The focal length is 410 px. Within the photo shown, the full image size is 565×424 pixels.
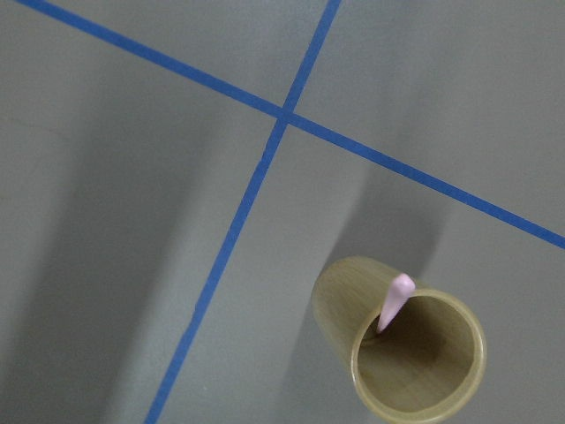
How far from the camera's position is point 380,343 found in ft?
1.121

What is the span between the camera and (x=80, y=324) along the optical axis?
0.341 metres

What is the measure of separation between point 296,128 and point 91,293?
0.221m

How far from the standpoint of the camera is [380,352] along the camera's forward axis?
32.7cm

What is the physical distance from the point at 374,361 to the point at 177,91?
268 millimetres

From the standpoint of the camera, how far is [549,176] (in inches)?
14.84

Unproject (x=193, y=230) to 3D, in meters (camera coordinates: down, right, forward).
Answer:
(0.017, -0.076, 0.346)

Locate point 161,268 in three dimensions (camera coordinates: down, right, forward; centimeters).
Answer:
(4.9, -10.4, 34.5)

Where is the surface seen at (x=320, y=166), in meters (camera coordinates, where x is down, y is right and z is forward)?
(-0.038, 0.032, 0.355)

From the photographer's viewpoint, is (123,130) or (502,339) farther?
(502,339)

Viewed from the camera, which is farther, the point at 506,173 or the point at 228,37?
the point at 506,173

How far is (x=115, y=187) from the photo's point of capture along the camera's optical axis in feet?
1.108

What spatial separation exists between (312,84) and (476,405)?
333 millimetres

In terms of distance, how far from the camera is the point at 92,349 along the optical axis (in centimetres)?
34.3

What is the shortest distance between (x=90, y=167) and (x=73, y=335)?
14.1 cm

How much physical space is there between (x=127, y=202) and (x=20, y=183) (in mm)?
85

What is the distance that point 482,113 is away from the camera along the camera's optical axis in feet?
1.203

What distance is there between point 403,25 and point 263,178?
181 millimetres

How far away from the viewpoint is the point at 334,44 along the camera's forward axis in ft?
1.146

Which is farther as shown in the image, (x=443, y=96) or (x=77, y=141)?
(x=443, y=96)

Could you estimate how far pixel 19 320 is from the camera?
1.102 feet
